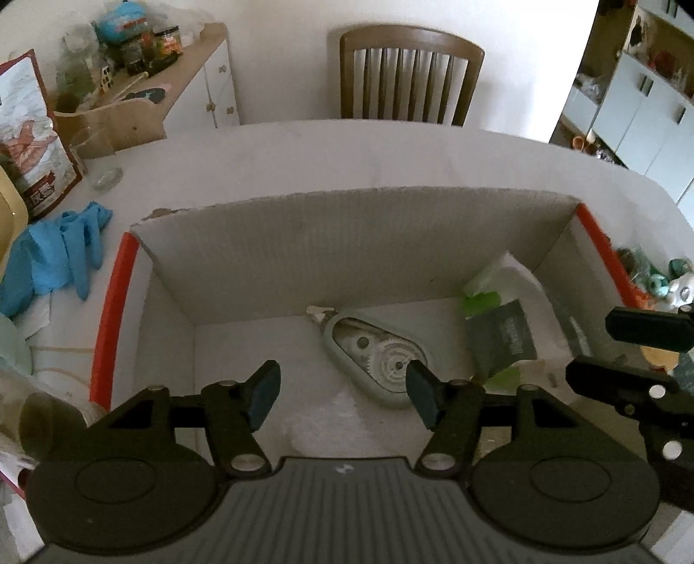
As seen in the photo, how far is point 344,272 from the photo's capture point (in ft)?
0.662

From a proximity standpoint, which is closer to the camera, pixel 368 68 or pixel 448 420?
pixel 448 420

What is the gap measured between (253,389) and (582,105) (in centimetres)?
302.1

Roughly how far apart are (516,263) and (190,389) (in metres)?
0.223

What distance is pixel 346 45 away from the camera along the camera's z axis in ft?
2.283

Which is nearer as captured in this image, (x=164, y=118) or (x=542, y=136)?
(x=164, y=118)

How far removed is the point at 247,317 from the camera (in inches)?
8.86

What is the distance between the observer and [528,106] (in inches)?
38.89

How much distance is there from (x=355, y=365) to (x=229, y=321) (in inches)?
3.80

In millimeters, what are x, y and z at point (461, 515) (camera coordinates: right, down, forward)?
(19, 37, 42)

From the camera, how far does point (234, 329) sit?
0.740 ft

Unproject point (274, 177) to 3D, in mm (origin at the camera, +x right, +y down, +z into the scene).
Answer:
(-73, -118, 323)

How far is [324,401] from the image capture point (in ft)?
0.667

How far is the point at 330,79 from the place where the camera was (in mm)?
884

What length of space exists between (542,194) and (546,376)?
4.35 inches

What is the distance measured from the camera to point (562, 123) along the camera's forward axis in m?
2.088

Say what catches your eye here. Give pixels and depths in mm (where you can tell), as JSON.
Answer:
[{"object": "wooden chair", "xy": [410, 74], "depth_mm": 837}, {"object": "cluttered sideboard", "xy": [182, 74], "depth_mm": 480}, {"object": "grey correction-tape dispenser", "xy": [378, 356], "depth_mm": 207}, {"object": "red printed bag", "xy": [31, 143]}, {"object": "open cardboard box", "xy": [356, 243], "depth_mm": 183}]

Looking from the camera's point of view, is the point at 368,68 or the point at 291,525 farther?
the point at 368,68
